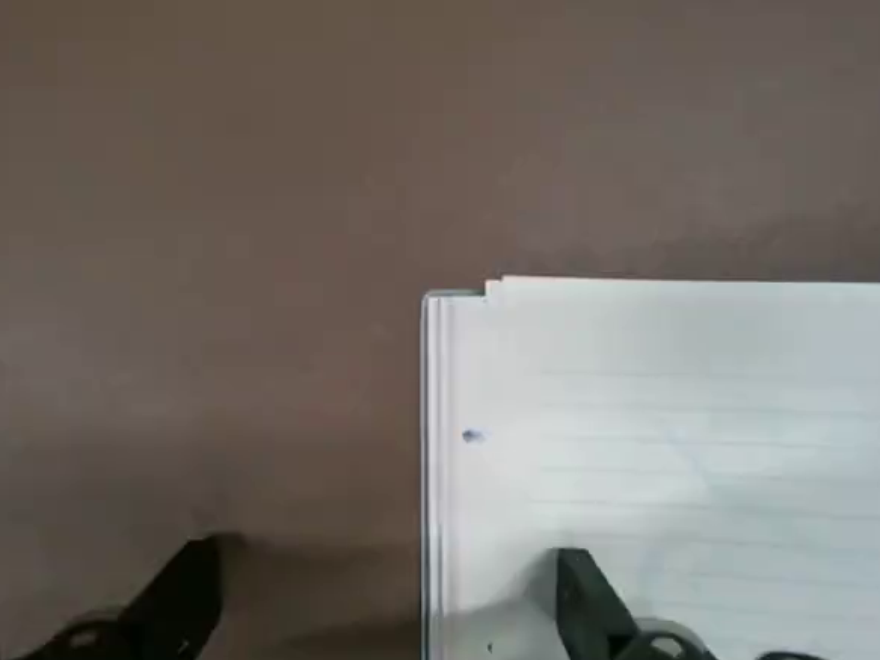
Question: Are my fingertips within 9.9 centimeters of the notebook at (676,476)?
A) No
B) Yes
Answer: B

